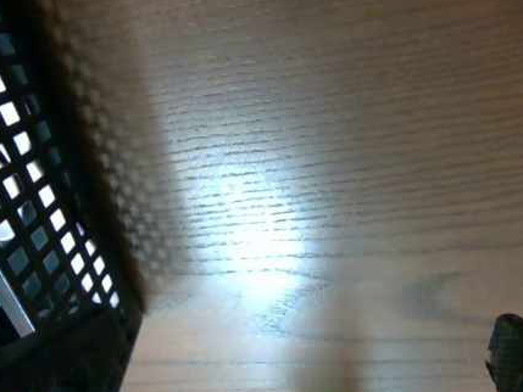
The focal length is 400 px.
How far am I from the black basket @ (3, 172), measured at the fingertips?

13.5 cm

